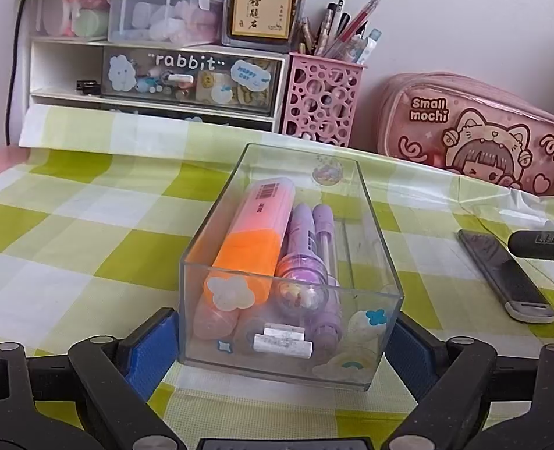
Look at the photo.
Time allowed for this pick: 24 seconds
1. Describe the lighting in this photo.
Fairly bright and even
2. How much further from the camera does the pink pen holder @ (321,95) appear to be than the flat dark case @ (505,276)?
168mm
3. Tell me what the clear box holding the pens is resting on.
A checked tablecloth
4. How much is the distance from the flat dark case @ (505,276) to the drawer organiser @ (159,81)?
292mm
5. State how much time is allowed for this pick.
The time allowed for this pick is 24 seconds.
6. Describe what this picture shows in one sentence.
A gripper's two jaws are on either side of a clear plastic box of pens and highlighters on a green and white checked tablecloth, with stationery storage and a pink pouch behind it.
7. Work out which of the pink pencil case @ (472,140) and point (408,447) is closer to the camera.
point (408,447)
